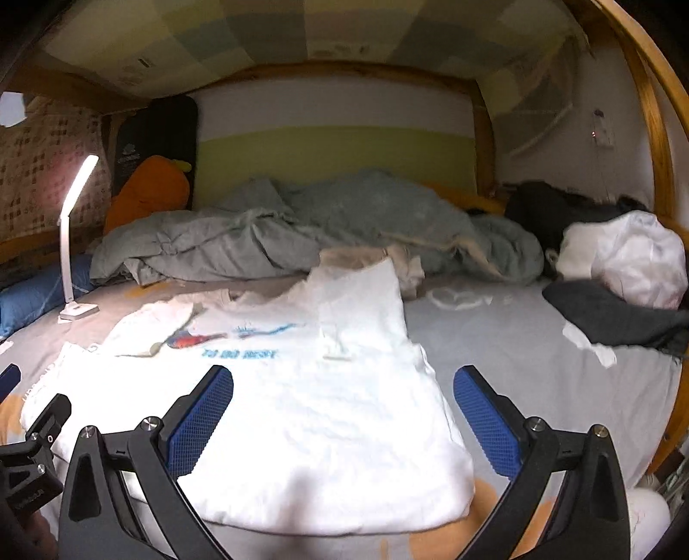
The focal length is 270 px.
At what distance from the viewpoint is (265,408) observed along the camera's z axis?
0.22 m

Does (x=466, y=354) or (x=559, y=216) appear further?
(x=559, y=216)

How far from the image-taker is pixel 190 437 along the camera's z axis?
6.5 centimetres

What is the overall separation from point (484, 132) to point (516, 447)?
1538 mm

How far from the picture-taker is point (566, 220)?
471 mm

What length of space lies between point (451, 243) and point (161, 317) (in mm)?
665

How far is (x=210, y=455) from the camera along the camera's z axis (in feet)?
0.54

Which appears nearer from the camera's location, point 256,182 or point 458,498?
point 458,498

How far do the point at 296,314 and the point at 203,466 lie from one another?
0.977 feet

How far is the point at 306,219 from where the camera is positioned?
2.785 ft

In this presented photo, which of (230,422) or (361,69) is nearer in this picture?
(230,422)

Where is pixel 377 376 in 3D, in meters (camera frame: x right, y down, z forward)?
(0.035, 0.088, 0.263)

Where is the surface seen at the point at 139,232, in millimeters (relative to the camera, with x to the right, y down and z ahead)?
(-698, -198, 687)

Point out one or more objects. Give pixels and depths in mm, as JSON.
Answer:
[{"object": "grey printed sheet", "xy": [538, 366], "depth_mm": 245}]

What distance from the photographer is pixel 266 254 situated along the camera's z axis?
2.224ft

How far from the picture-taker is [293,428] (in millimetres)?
201

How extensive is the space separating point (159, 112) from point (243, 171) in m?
0.60

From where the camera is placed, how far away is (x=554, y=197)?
1.798ft
